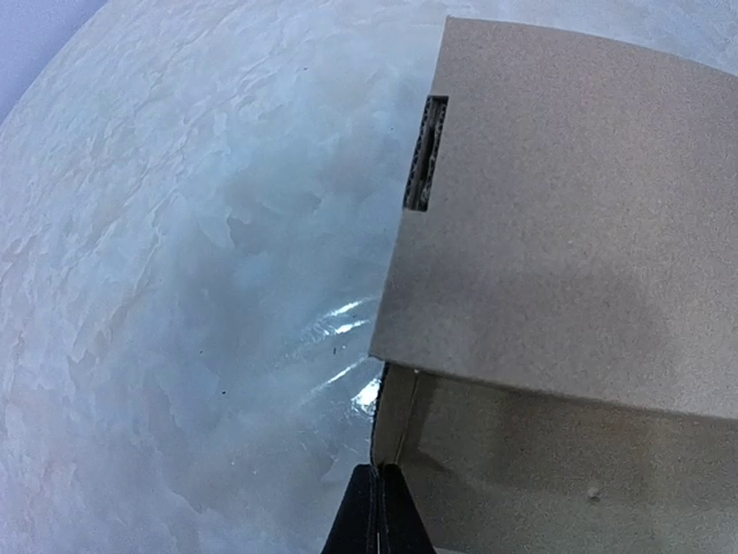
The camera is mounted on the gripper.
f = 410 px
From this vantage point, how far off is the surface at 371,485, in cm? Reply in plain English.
The distance from the camera to the surface at 371,485 is 8.3 centimetres.

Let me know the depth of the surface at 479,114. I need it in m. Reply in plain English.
The surface at 479,114 has a depth from the camera of 0.083 metres.

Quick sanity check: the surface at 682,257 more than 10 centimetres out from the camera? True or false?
False.

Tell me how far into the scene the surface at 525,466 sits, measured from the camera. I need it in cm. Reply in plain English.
The distance from the camera to the surface at 525,466 is 9.9 centimetres.

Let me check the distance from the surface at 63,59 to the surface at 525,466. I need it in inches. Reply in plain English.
A string stretched from the surface at 63,59 to the surface at 525,466 would measure 17.4 inches.

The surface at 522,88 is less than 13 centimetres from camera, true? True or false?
True.

